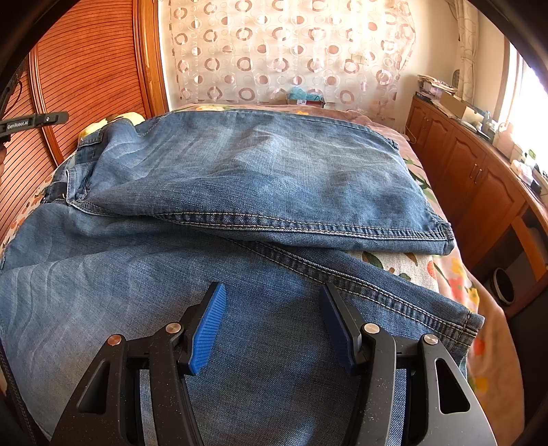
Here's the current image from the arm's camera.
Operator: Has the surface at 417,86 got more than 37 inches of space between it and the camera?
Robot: Yes.
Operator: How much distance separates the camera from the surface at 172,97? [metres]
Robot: About 1.769 metres.
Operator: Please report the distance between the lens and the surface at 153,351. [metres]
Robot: About 0.061 metres.
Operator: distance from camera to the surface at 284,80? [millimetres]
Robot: About 1570 millimetres.
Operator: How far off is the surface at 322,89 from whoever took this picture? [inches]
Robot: About 61.5 inches.
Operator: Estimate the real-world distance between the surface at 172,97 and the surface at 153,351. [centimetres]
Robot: About 247.4 centimetres.
